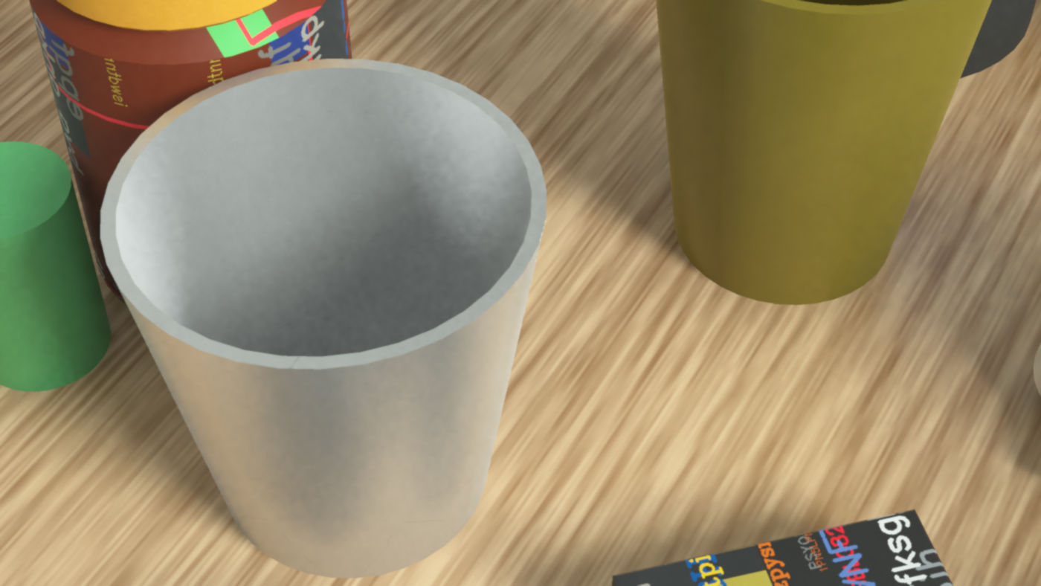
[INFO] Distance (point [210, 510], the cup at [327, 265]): 6.2cm.
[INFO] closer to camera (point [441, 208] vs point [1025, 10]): Point [441, 208].
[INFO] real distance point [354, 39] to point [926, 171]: 17.1cm.
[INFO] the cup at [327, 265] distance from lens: 40.4cm.
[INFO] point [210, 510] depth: 40.0cm.
